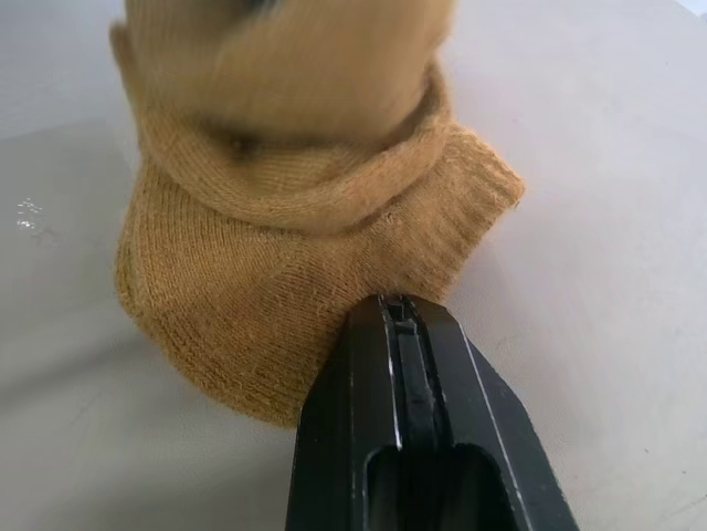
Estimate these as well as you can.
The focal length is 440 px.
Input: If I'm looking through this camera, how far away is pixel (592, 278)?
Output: 0.12 metres
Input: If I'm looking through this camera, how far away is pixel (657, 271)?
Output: 0.12 metres
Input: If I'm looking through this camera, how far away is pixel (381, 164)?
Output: 0.10 metres
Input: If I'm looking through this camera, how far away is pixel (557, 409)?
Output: 0.10 metres
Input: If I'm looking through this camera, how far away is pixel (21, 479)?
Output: 0.08 metres
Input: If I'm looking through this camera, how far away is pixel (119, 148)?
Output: 0.11 metres
